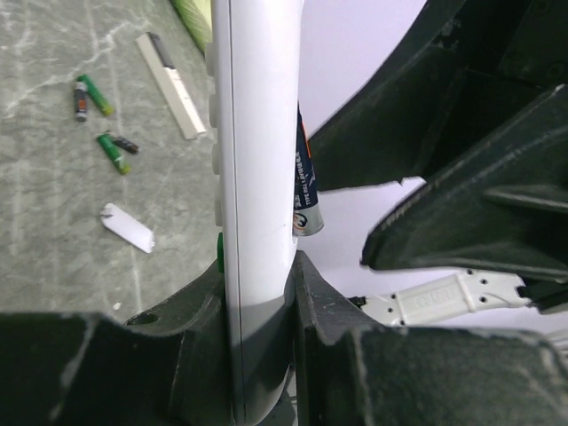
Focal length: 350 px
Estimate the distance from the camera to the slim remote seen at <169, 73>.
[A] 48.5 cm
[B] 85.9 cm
[A]
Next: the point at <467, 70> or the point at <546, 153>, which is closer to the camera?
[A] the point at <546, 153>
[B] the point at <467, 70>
[A]
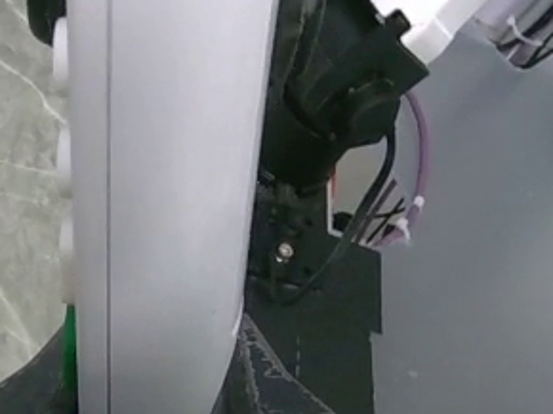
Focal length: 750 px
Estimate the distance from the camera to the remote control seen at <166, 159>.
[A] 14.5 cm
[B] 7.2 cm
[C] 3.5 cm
[B]
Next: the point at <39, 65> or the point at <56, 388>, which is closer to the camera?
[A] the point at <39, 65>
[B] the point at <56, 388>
[B]
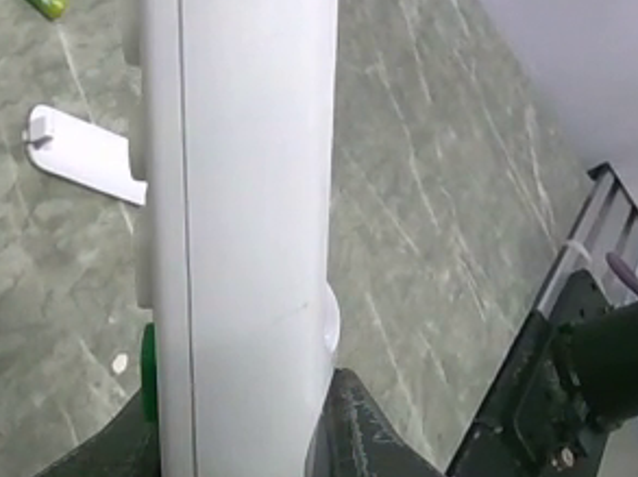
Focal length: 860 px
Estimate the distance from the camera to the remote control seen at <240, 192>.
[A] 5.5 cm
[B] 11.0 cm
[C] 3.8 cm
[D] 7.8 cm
[D]
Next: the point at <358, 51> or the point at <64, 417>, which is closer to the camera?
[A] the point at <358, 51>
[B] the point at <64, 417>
[B]
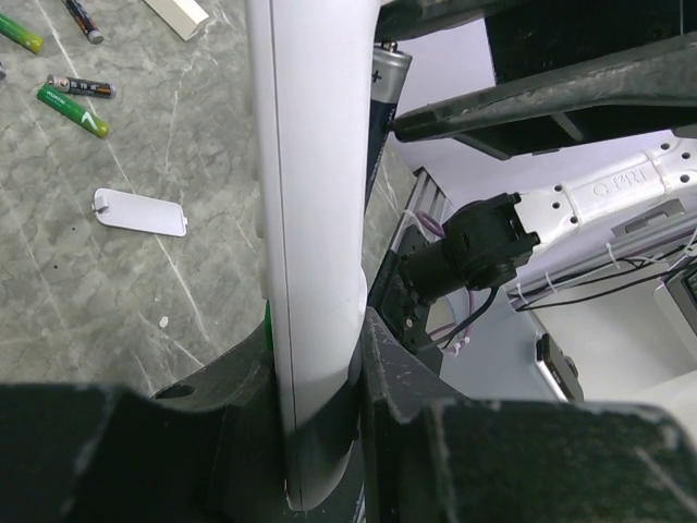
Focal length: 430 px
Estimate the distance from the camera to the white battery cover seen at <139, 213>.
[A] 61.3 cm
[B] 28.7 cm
[B]
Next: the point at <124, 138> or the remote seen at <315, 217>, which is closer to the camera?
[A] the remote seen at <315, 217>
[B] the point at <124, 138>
[A]
